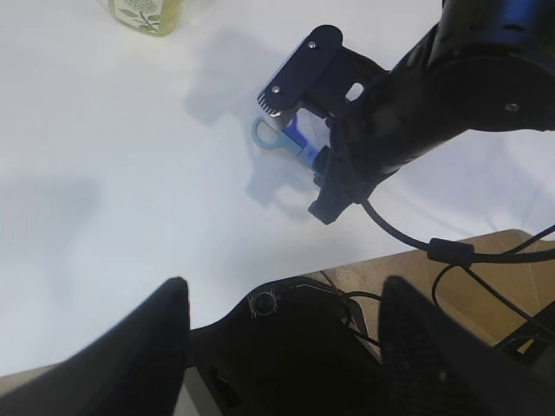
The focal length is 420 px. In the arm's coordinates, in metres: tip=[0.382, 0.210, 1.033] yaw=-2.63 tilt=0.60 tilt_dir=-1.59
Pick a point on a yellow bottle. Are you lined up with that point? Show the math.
Yellow bottle: pixel (154, 17)
Going straight down, the gripper lands at: (181, 269)
Error right in the picture ~ -0.033 m
Error up in the picture ~ 0.213 m
Picture right, in the arm's axes = (cos(yaw), sin(yaw)) = (cos(-2.63), sin(-2.63)) = (-0.872, -0.490)
Picture up, in the arm's axes = (-sin(yaw), cos(yaw)) = (0.490, -0.872)
Move = error right * picture right + error up * picture up = -0.033 * (-0.872, -0.490) + 0.213 * (0.490, -0.872) = (0.133, -0.170) m
Target = tip + move = (0.382, 0.210) + (0.133, -0.170) = (0.515, 0.040) m
Distance to move = sqrt(0.133**2 + (-0.170)**2) = 0.216 m
Lined up (within 0.02 m)? 0.216 >= 0.02, so no
